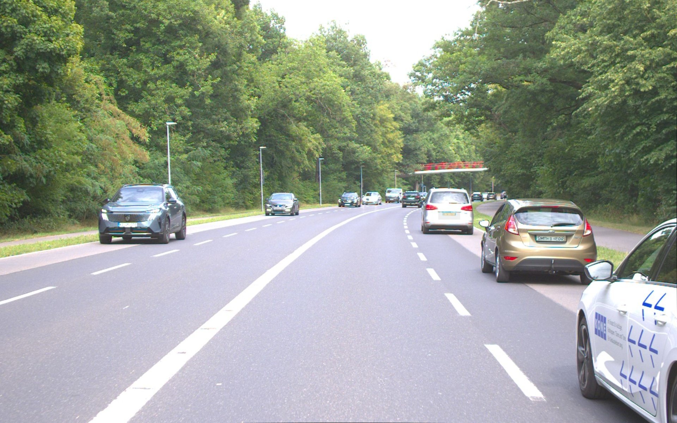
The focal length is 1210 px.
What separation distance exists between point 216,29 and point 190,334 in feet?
214

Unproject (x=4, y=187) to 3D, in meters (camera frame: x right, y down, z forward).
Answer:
(-12.31, -0.75, 44.88)

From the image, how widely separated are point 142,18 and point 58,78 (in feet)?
99.3

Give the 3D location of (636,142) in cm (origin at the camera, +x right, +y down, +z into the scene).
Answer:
(1066, -229, 4292)

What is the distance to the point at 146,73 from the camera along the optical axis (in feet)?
238

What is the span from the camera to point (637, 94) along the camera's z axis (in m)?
41.2

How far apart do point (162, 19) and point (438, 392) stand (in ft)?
210

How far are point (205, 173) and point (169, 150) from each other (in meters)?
3.58

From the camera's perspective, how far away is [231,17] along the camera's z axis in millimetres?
71171

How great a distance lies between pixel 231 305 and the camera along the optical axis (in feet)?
53.8

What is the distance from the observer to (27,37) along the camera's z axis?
3937 centimetres

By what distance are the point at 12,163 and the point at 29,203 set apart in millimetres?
1660

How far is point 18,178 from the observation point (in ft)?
161

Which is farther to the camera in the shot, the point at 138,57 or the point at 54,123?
the point at 138,57

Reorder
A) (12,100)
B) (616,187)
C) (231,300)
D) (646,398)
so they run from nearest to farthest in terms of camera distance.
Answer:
(646,398) → (231,300) → (12,100) → (616,187)

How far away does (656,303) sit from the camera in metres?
7.28

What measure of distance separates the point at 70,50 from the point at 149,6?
106 feet

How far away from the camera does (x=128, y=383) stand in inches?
381

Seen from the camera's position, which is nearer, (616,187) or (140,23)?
(616,187)

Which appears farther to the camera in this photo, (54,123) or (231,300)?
(54,123)

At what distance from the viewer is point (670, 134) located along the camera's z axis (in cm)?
4219

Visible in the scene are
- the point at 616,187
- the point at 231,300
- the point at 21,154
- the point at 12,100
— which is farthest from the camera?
the point at 616,187

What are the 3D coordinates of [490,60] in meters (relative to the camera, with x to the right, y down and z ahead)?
(8.72, -8.23, 68.34)
